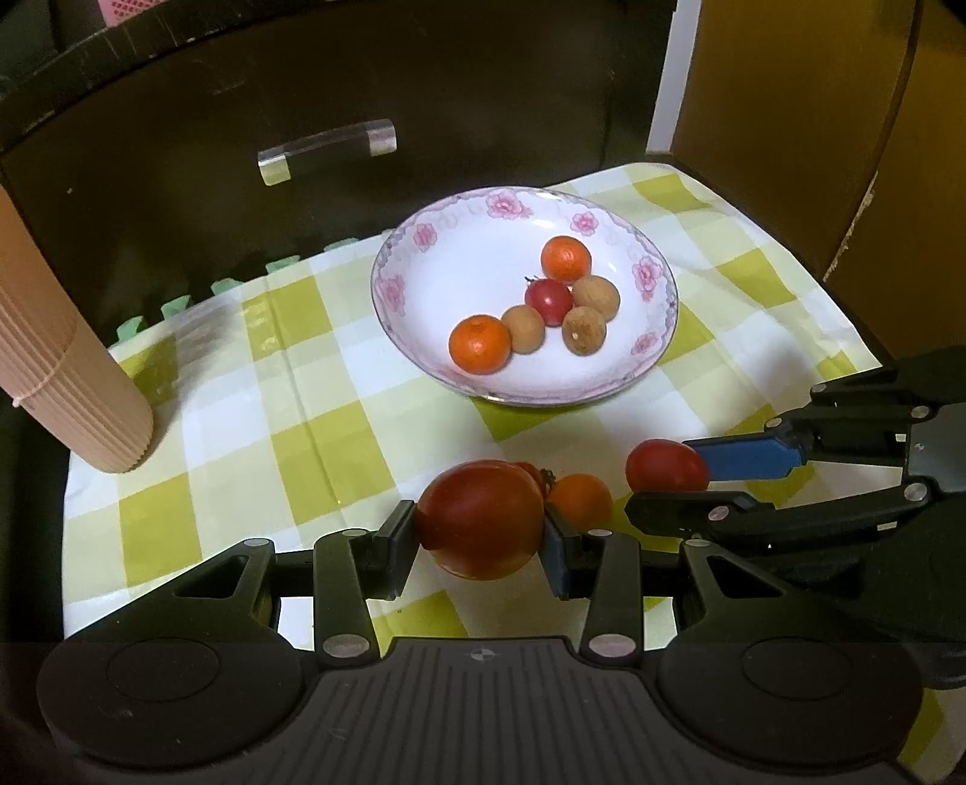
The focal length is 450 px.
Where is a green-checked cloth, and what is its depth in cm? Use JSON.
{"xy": [296, 426], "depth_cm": 23.5}
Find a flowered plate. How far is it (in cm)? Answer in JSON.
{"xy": [464, 257], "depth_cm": 29.3}
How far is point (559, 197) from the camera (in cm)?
29.6
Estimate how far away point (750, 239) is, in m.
0.316
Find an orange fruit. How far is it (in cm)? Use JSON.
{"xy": [481, 342], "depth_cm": 23.0}
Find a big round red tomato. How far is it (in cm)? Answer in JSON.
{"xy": [481, 513], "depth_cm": 12.7}
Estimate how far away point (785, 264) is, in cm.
30.5
